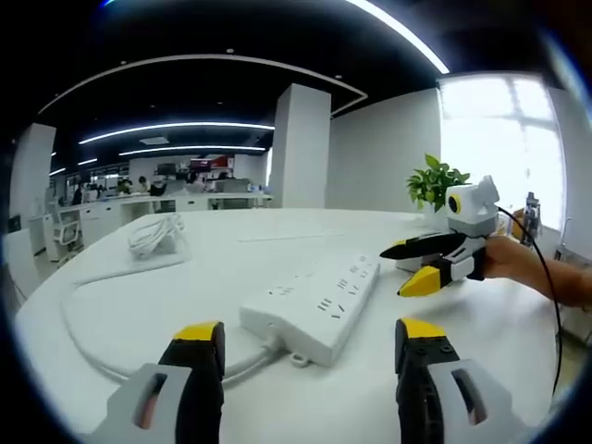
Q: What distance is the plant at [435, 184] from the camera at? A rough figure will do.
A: Looks like 29 inches.
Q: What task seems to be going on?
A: Grippers seem to be handling a white power strip and its cord on a table.
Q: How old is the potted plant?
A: The photo can't show the plant's age, so I can't tell.
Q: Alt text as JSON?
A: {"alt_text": "Two gripper jaws with yellow tips face a white power strip on a white table, with another hand-held gripper at right in an office."}
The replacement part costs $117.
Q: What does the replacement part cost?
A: $117
